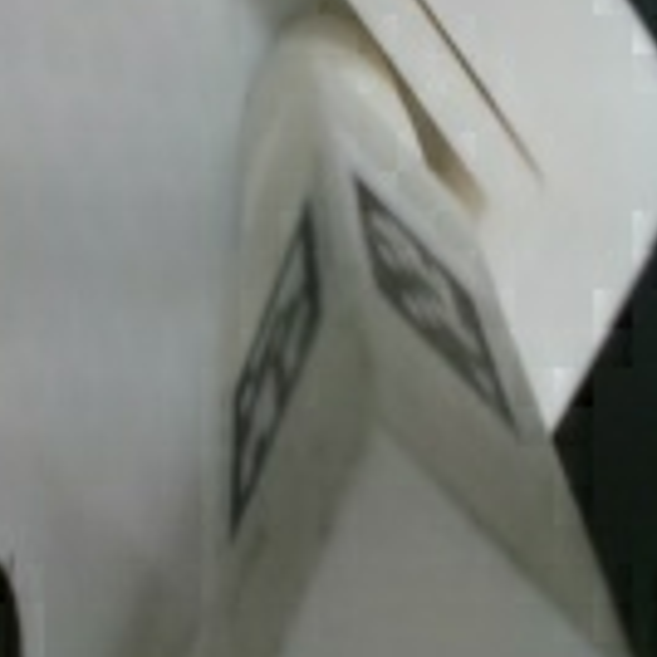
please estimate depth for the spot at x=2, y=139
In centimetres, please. 15 cm
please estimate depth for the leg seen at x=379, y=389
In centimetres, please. 7 cm
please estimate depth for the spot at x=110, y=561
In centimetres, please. 18 cm
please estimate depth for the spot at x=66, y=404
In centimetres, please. 17 cm
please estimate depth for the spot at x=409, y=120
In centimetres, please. 14 cm
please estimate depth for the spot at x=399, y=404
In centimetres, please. 7 cm
